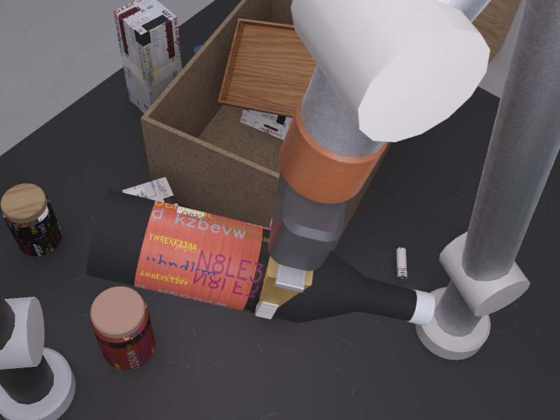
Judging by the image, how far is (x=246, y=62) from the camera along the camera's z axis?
1.064 meters

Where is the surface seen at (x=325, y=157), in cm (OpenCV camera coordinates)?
(2.8, -3.2, 41.0)

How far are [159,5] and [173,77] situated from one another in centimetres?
12.2

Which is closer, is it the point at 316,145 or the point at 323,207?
the point at 316,145

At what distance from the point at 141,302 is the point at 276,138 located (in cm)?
42.3

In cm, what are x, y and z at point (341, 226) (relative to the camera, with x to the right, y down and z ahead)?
(4.1, 1.1, 45.0)

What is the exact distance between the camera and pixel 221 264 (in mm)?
557

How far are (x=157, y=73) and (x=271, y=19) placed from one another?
267mm

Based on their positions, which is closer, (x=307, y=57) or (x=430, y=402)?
(x=430, y=402)

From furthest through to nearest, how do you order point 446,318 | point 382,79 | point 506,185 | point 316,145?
1. point 446,318
2. point 506,185
3. point 316,145
4. point 382,79

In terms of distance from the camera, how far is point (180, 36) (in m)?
1.289

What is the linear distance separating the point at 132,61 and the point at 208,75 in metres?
0.124

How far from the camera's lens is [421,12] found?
32.3 centimetres

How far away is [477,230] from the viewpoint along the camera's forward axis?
0.717 m

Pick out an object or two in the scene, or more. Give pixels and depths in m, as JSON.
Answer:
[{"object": "bottle", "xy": [228, 264], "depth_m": 0.558}, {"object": "box", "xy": [148, 49], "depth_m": 1.033}]

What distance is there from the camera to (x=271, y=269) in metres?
0.484

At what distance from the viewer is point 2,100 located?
2161 mm

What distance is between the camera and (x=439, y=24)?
0.318 meters
